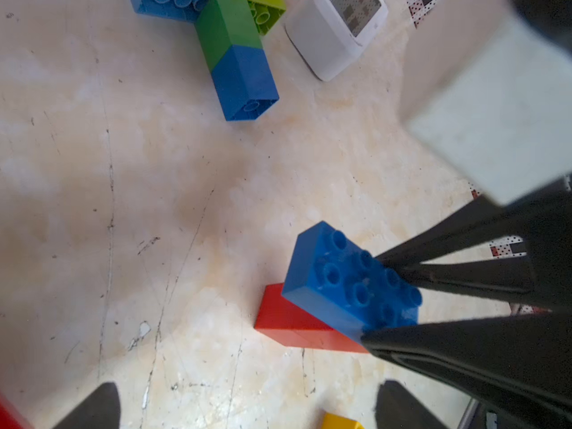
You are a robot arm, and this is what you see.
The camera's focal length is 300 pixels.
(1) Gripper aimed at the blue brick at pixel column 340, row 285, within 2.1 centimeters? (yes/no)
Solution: no
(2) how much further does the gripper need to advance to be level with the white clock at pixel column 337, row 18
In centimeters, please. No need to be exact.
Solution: Estimated 27 centimeters.
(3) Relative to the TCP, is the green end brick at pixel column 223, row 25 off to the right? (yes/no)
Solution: no
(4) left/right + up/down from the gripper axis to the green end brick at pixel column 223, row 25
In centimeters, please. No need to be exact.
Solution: You'd move 2 centimeters left and 11 centimeters up.
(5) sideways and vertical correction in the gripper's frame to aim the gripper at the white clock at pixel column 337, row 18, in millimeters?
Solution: It's 84 millimeters right and 123 millimeters up in the gripper's frame.
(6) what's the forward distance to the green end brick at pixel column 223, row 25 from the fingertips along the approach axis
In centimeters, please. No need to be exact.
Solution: It's 19 centimeters.
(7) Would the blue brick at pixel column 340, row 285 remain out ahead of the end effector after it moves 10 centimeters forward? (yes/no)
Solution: no
